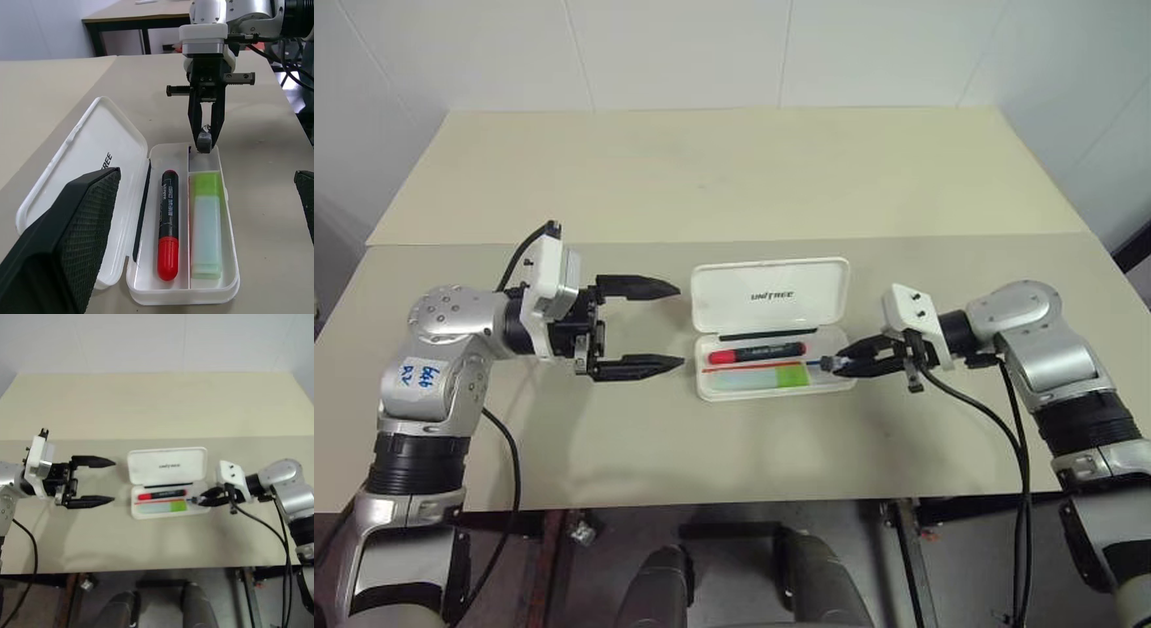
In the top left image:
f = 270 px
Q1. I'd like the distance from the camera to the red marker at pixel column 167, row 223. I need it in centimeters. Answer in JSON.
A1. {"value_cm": 24}

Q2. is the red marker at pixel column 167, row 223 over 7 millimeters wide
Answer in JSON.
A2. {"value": true}

